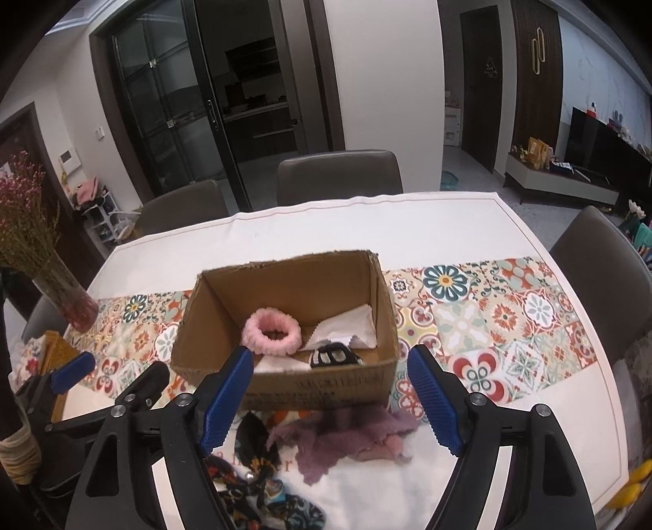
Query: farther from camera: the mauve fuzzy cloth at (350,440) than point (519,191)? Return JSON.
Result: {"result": false}
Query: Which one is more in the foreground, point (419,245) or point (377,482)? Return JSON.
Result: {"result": "point (377,482)"}
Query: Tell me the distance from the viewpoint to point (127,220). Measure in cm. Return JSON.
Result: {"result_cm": 144.3}
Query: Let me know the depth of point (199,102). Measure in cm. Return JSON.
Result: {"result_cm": 114.0}
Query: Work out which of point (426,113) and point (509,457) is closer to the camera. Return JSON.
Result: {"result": "point (509,457)"}
